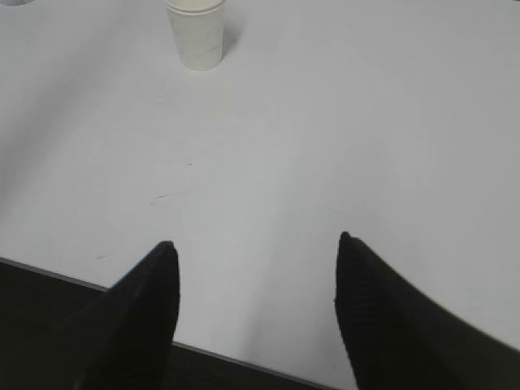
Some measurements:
Report the distance the cup near (x=196, y=31) lies ahead of the fingertips along the gripper's heading. Report lengths in millimeters. No need to be exact. Digits only.

369

So is the cup near (x=196, y=31) left of the fingers, or right of them?

left

Estimate the vertical offset, in the gripper's own frame, from the end-effector axis to the cup near (x=196, y=31). Report lengths in millimeters. No need to be exact. Digits only. Positive means up.

40

